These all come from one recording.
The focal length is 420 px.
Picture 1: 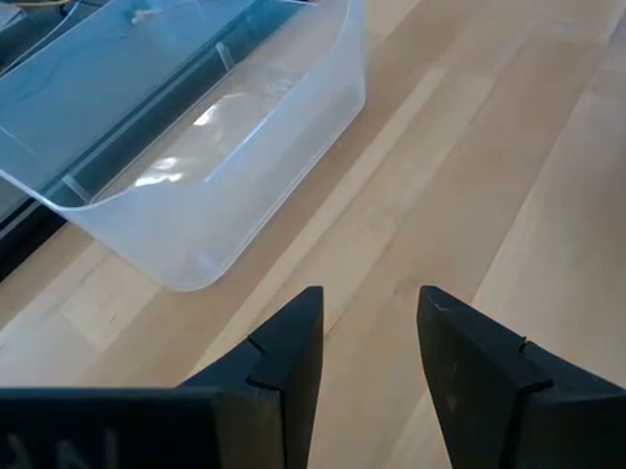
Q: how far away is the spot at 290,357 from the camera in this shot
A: 2.7 inches
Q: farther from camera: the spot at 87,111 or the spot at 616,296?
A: the spot at 87,111
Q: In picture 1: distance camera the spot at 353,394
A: 6.9 inches
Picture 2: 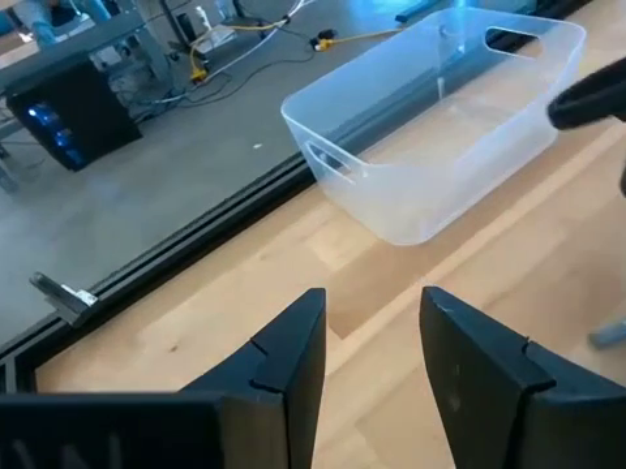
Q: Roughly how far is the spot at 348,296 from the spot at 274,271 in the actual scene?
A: 2.7 inches
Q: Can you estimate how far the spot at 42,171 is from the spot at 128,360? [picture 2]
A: 115.9 inches
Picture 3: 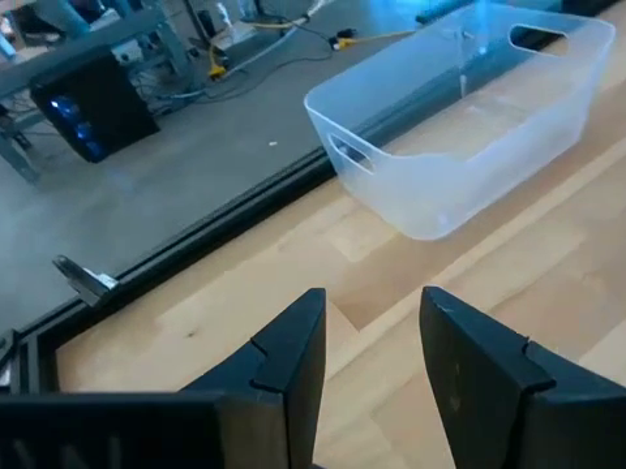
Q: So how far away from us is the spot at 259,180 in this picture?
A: 79.8 inches
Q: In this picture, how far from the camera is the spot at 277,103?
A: 99.8 inches
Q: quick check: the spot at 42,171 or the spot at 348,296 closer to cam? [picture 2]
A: the spot at 348,296
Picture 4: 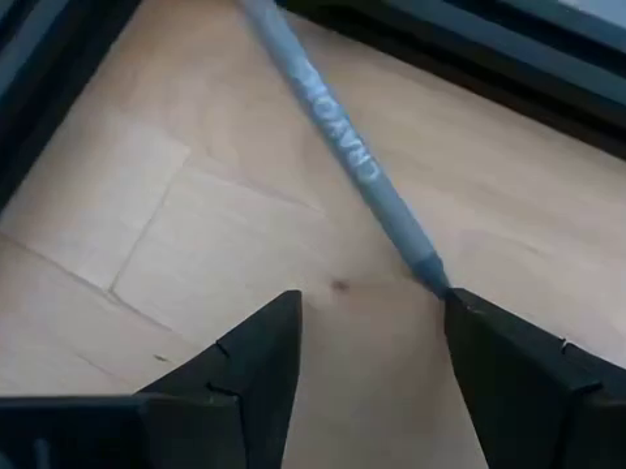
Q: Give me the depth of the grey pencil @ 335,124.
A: 4.8 inches
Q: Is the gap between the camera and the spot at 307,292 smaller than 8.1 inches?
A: yes
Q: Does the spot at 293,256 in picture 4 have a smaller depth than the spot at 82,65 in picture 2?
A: yes
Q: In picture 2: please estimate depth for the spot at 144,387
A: 11.4 inches
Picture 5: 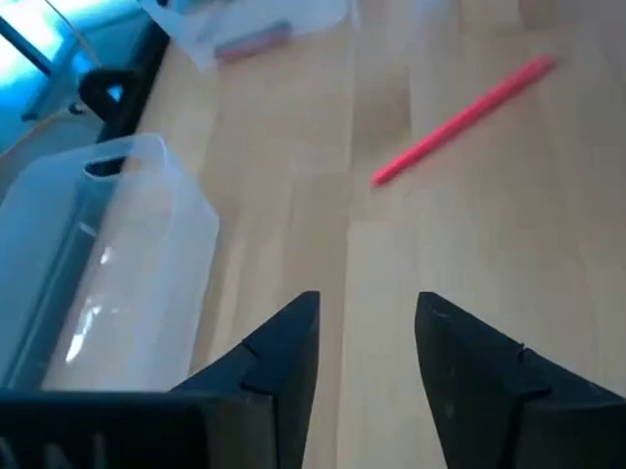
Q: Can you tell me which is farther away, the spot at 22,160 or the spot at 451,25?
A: the spot at 22,160
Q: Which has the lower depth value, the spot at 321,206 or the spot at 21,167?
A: the spot at 321,206
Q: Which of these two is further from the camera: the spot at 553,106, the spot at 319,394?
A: the spot at 553,106
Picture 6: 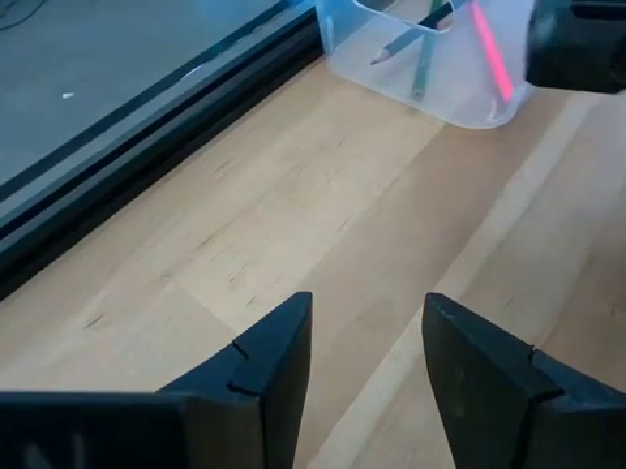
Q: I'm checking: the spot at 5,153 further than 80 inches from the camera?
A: no
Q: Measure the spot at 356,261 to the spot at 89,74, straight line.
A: 82.0 inches
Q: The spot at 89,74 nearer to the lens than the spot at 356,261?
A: no
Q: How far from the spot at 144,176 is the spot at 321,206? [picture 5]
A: 7.7 inches
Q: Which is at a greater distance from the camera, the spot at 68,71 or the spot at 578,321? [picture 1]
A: the spot at 68,71
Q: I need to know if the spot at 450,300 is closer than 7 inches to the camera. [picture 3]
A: yes
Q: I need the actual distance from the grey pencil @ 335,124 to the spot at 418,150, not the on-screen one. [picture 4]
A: 1.0 inches
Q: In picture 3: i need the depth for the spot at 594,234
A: 10.6 inches
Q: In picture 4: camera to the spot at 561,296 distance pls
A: 4.3 inches
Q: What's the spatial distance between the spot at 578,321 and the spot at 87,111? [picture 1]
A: 11.6 inches
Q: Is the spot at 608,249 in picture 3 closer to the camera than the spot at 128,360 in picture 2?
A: yes
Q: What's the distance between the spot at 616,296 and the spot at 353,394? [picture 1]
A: 4.7 inches
